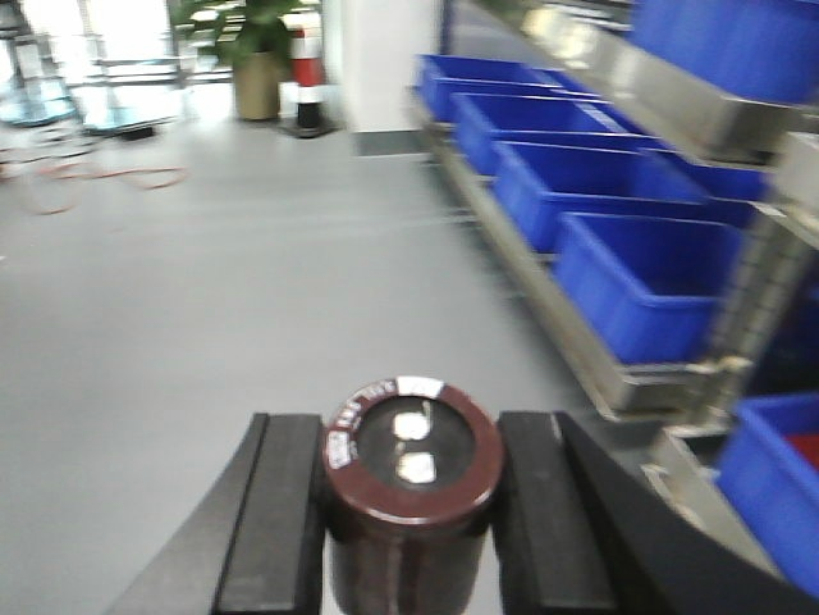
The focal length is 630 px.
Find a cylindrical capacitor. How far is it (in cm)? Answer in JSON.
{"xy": [412, 468], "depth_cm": 10.9}
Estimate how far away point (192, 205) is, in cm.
252.8
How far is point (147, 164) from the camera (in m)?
2.85
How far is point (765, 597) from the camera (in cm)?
7.0
